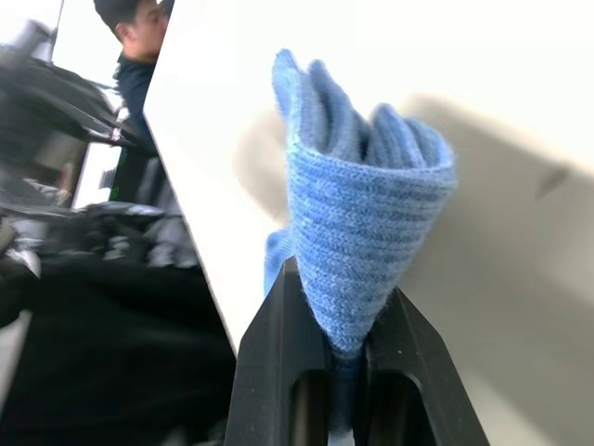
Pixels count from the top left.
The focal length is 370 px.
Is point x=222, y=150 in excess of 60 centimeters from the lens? no
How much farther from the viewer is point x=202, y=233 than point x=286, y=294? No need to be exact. Around 24 centimeters, I think.
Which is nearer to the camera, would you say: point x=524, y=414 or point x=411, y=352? The closer one is point x=411, y=352.
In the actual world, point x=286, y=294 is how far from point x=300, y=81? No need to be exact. Close to 5 centimeters.
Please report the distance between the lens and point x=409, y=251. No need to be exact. I'd say 6 centimeters.
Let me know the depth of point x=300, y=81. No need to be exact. That's 8 centimeters.
